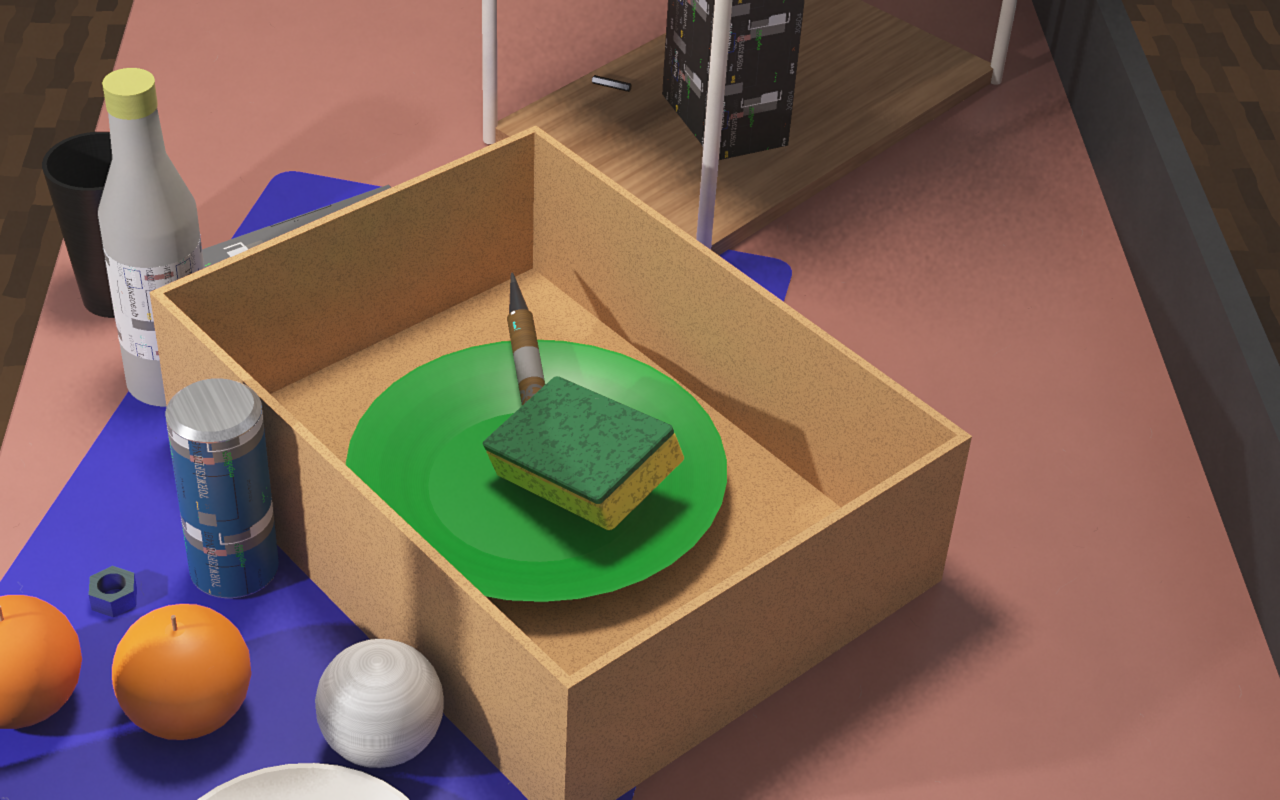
Q1. I want to know how far the surface at x=989, y=37 is from the nut @ x=112, y=582. Report lengths in meters.
A1. 0.91 metres

Q2. Need depth of the can @ x=223, y=487 from the camera. Report lengths in meters.
A2. 1.12 metres

Q3. Can you tell how far the nut @ x=112, y=582 is from the camera? Report lengths in meters.
A3. 1.18 metres

Q4. What depth would a depth sensor at the camera report for the bottle @ x=143, y=225? Report lengths in meters.
A4. 1.21 metres

